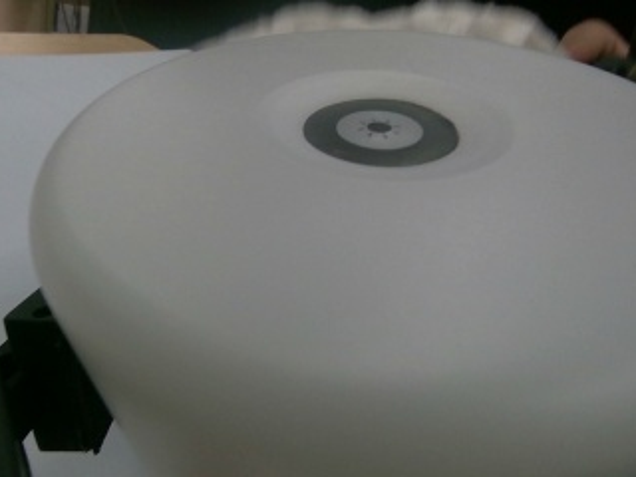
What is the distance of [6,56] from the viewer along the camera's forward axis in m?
0.351

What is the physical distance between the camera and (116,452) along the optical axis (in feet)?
0.507

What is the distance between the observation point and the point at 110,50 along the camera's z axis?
475mm

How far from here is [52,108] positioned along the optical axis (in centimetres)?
31.6

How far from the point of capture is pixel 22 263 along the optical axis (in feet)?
0.662

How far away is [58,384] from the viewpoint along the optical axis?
3.12 inches

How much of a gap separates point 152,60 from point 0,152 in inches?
9.98

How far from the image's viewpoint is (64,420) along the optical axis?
0.081 meters

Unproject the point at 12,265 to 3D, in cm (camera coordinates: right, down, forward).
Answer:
(-14.5, 1.3, 19.9)

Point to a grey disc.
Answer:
(380,132)

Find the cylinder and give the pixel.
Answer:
(380, 289)

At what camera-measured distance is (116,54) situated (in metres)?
0.445

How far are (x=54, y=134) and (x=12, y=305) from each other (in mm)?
157

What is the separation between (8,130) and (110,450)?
232mm

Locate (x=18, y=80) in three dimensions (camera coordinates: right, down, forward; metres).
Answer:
(-0.235, -0.124, 0.329)
